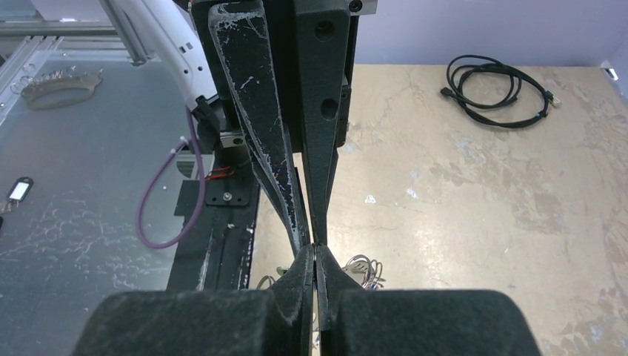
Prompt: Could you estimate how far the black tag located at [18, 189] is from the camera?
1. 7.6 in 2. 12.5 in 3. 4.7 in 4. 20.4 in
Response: 4.

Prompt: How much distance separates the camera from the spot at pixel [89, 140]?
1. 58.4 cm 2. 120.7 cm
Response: 1.

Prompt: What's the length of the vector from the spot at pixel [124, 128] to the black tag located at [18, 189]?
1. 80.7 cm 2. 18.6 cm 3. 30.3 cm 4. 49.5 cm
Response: 2.

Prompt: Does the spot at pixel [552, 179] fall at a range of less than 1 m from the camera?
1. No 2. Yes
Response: 2.

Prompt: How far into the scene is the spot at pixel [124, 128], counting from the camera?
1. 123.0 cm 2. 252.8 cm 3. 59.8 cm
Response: 3.

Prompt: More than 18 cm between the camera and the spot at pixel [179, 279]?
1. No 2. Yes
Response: 2.

